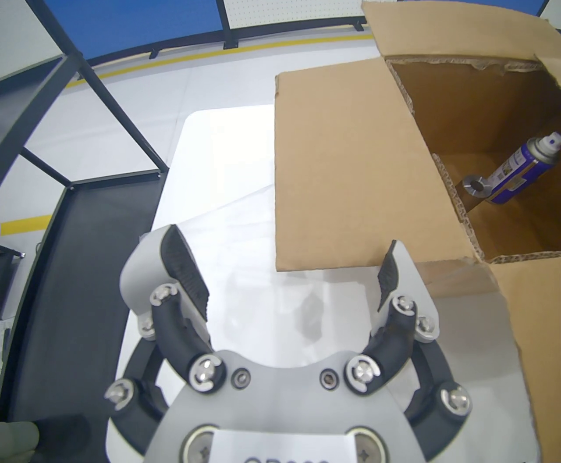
- For this image, is pixel 216,362 less than 9.3 centimetres away from the camera? Yes or no?
- Yes.
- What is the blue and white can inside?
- A cardboard box
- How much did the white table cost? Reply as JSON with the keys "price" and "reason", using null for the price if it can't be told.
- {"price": null, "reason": "The photo doesn't show what the table cost."}
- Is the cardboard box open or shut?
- Open
